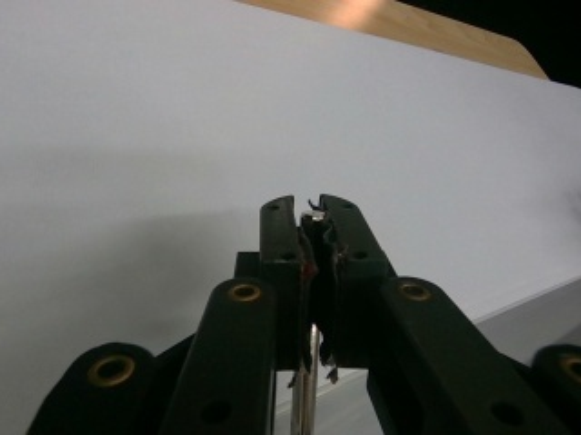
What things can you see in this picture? I can see a gripper with two jaws, a shiny metal rod between its arms, a plain flat surface and a strip of wood-like surface behind it.
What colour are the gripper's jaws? The gripper's jaws are black.
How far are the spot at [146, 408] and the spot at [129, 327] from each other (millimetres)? Approximately 63 mm
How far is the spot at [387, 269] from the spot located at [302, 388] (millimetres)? Approximately 34 mm
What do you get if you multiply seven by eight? Seven multiplied by eight is fifty-six.
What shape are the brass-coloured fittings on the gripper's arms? They are round, like small rings.
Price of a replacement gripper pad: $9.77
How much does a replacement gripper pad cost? $9.77
